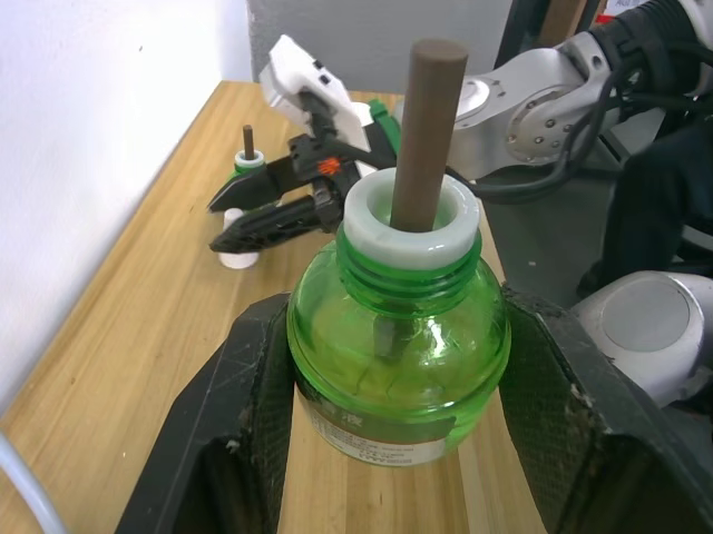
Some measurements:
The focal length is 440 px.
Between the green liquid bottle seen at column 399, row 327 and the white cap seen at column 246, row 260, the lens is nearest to the green liquid bottle.
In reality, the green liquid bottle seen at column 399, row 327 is 4.0 centimetres wide.
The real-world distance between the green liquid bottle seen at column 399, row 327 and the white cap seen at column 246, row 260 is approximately 25.4 centimetres.
